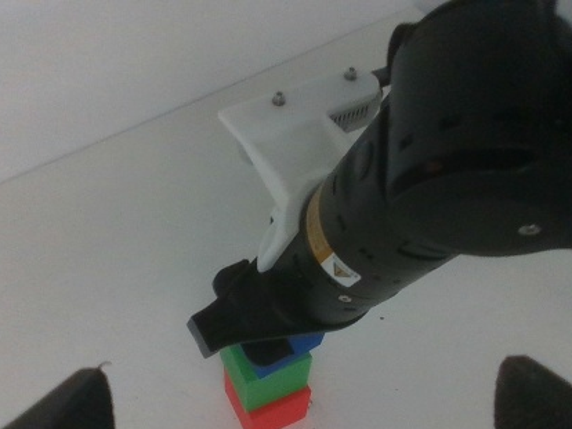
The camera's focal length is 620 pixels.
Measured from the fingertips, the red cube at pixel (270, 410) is 34.5 cm away.
